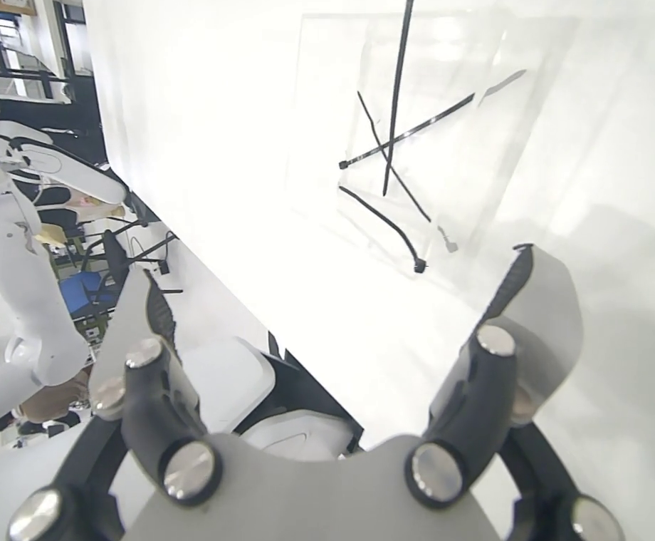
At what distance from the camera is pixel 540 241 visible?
0.133 m

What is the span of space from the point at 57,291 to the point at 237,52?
1.968 feet

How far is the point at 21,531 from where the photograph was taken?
66 millimetres

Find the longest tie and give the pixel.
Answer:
[399,78]

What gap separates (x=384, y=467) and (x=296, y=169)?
0.662ft

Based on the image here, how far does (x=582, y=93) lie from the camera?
11.1 centimetres

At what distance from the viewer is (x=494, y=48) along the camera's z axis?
0.125 meters

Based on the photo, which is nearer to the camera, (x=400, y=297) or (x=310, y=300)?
(x=400, y=297)

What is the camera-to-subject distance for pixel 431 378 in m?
0.191

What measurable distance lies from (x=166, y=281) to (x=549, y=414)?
354.7 cm

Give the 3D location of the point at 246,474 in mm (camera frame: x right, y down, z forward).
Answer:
(-16, 41, 67)

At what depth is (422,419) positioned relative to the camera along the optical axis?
20.4cm

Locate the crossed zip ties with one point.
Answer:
(391, 142)

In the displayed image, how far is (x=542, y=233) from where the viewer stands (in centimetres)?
13.2

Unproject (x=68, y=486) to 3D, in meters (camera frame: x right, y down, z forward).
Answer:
(-0.055, 0.046, 0.069)

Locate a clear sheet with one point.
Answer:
(524,121)

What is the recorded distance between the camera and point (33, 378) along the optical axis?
0.629 m

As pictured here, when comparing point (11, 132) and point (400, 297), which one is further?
point (11, 132)

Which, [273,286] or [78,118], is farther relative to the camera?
[78,118]

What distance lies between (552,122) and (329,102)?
4.77 inches
